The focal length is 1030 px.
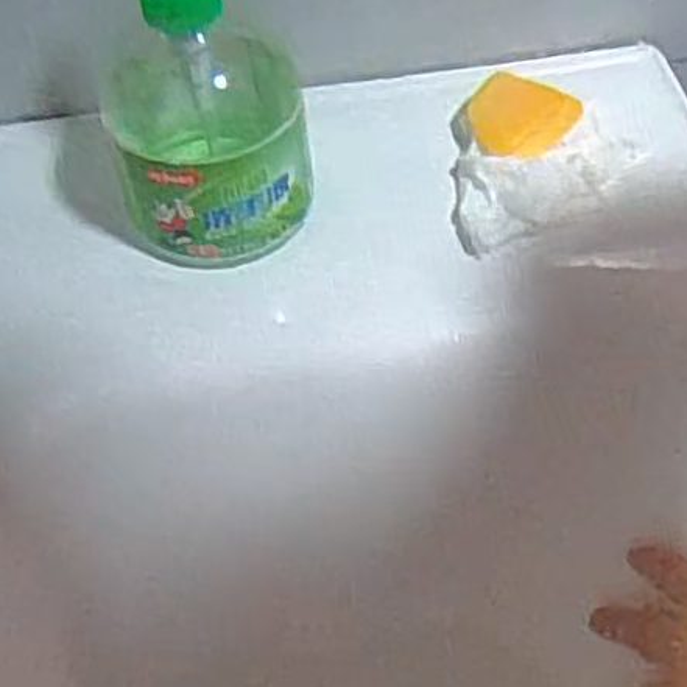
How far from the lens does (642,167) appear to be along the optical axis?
48.0 cm

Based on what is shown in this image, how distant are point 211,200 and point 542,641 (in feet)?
0.807

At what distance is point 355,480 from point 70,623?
13.6 cm

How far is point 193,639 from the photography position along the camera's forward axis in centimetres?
46.4

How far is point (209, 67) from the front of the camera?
417mm

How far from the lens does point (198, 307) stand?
0.464m

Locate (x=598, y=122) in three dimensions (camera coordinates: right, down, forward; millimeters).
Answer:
(126, -109, 497)

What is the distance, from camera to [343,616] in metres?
0.471

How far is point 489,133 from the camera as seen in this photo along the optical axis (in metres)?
0.486

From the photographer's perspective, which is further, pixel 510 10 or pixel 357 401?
pixel 510 10

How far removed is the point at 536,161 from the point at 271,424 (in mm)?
173

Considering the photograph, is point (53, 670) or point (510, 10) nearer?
point (53, 670)

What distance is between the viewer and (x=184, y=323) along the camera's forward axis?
1.509 ft

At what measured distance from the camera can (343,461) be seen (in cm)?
46.9

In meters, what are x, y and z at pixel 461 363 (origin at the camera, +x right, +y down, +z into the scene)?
(0.054, 0.009, 0.462)

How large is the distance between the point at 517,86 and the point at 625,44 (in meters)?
0.085

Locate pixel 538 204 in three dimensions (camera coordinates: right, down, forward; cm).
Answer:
(8.8, -6.3, 45.9)

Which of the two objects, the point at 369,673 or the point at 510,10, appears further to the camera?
the point at 510,10

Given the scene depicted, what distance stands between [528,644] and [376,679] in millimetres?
71

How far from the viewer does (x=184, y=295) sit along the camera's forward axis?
1.524 ft

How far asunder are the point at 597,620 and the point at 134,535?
0.204 meters
